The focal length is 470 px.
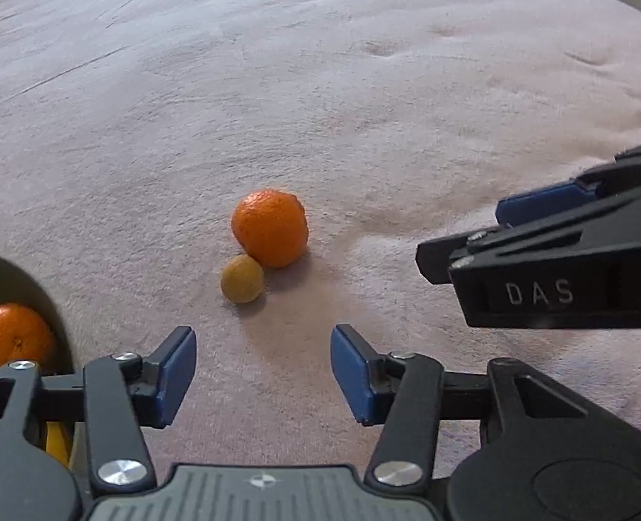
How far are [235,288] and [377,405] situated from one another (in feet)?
0.55

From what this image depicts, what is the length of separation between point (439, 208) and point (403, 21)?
1.149 feet

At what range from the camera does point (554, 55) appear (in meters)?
0.48

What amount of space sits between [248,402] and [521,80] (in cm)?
40.6

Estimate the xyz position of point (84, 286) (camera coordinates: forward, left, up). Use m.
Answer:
(0.273, 0.150, -0.019)

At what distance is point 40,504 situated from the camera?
4.9 cm

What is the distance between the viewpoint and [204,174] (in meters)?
0.34

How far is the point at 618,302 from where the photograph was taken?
0.09 meters

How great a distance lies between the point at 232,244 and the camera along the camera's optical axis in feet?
0.97

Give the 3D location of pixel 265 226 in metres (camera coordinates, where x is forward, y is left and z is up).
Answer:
(0.262, 0.031, 0.019)

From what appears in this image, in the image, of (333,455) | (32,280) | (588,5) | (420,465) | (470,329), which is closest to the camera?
(420,465)

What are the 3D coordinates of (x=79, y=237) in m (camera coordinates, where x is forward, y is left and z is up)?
(0.301, 0.169, 0.014)

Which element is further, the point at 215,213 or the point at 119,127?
the point at 119,127

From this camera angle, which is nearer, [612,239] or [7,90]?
[612,239]

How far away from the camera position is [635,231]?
8.5 centimetres

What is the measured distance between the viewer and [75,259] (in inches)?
11.36

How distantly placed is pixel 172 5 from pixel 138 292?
1.858 feet

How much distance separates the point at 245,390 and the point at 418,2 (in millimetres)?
592

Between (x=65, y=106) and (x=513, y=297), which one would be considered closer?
(x=513, y=297)

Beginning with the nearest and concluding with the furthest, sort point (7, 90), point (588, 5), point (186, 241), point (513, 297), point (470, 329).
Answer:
point (513, 297)
point (470, 329)
point (186, 241)
point (7, 90)
point (588, 5)

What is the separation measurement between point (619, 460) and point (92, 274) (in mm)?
295

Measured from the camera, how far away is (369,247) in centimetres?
29.1

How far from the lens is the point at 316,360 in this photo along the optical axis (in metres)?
0.24
